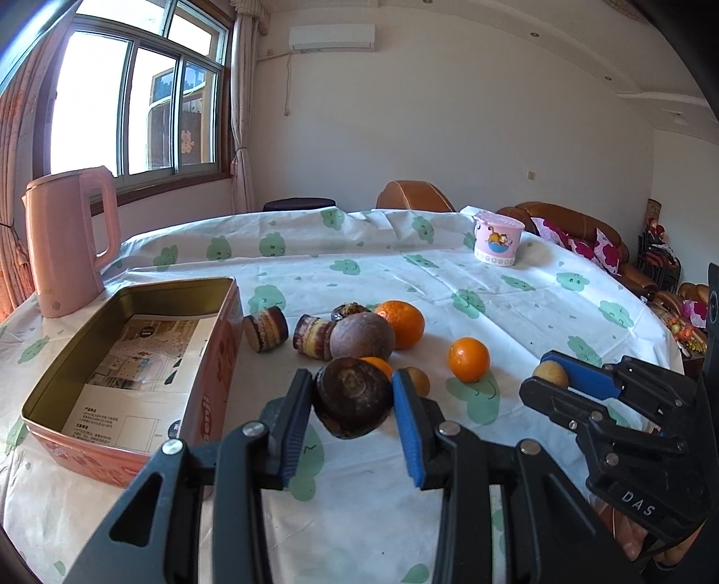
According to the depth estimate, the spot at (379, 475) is thirteen centimetres from the camera.
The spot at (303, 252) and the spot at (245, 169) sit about two hundred seven centimetres from each other.
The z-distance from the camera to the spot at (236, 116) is one hundred sixty-nine centimetres.
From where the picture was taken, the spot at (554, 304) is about thirty-three centimetres away.
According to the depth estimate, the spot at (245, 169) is two hundred centimetres from the camera.
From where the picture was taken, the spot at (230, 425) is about sixteen centimetres away.
